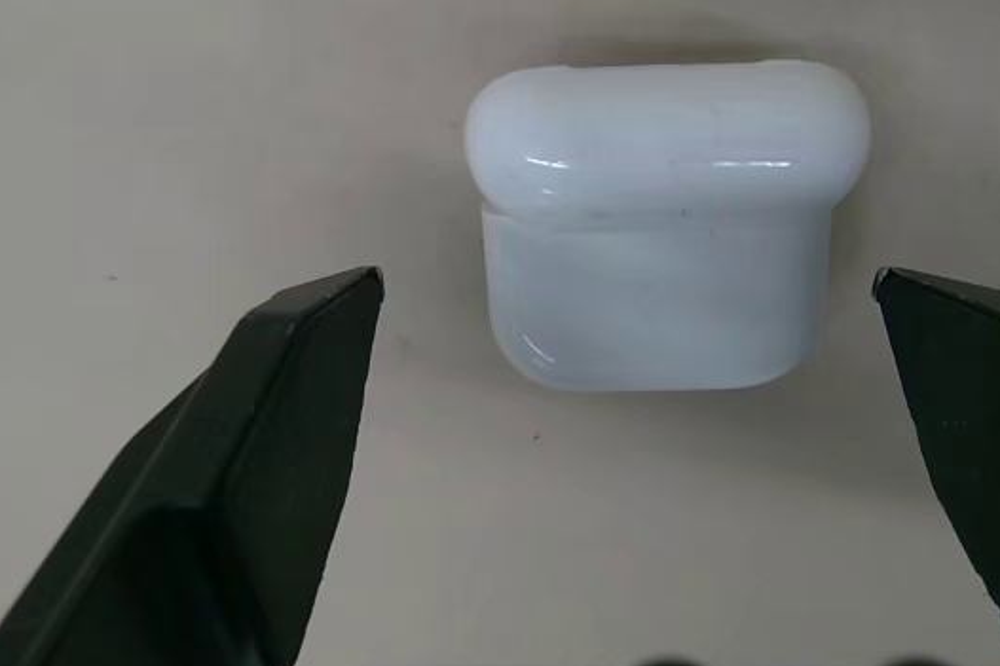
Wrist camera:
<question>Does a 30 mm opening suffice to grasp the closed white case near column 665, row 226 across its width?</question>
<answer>Nope</answer>
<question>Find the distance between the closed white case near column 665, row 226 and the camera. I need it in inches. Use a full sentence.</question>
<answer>The range from the camera to the closed white case near column 665, row 226 is 3.7 in.</answer>
